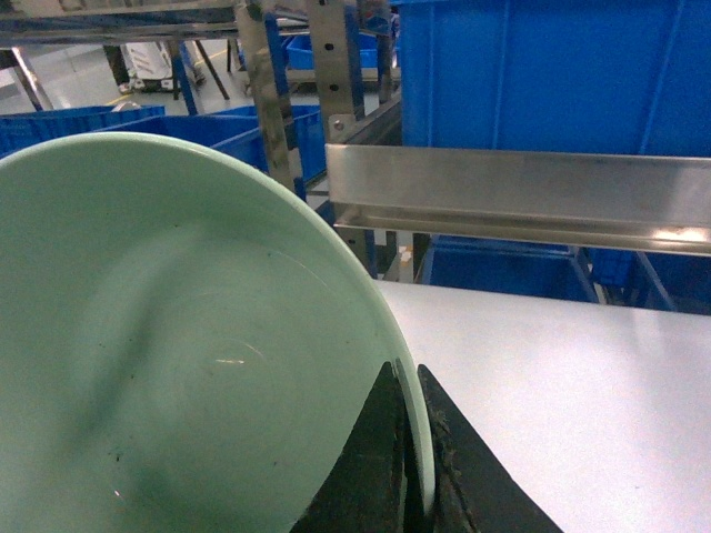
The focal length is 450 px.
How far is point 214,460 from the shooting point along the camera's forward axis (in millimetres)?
125

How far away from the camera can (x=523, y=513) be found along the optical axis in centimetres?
6.1

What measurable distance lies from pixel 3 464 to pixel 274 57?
565 millimetres

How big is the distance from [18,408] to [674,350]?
21.92 inches

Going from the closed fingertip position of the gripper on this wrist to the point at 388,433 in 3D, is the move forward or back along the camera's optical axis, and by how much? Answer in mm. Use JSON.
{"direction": "back", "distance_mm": 28}

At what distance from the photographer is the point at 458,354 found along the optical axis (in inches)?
19.11

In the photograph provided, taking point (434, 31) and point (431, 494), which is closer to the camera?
point (431, 494)

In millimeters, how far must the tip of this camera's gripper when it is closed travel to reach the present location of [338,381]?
17

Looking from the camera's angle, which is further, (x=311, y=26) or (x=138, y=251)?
(x=311, y=26)

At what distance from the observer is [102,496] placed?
0.405 ft

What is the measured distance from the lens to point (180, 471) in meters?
0.13

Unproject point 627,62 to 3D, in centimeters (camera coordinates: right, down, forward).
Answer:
(23.7, -19.1, 39.6)

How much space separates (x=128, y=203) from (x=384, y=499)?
8.1 cm

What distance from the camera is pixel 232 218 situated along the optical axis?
10.2cm

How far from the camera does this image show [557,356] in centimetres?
47.6

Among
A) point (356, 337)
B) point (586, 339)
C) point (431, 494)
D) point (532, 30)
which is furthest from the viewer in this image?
point (586, 339)

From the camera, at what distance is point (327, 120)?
616 mm

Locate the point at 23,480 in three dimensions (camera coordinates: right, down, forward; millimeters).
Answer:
(-90, 54, 116)

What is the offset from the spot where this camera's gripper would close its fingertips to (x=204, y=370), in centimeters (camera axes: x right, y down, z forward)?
(-5.4, 0.4, 2.3)

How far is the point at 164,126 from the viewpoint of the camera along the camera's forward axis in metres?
1.06

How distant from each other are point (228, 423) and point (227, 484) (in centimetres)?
1.7

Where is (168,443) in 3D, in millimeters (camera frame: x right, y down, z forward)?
(-57, 49, 127)

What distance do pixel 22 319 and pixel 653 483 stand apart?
438mm

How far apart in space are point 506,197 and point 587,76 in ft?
0.44

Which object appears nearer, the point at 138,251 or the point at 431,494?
the point at 431,494

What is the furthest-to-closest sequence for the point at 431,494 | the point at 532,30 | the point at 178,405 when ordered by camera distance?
the point at 532,30
the point at 178,405
the point at 431,494

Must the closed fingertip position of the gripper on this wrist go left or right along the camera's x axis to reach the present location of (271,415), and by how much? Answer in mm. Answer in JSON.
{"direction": "left", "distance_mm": 34}
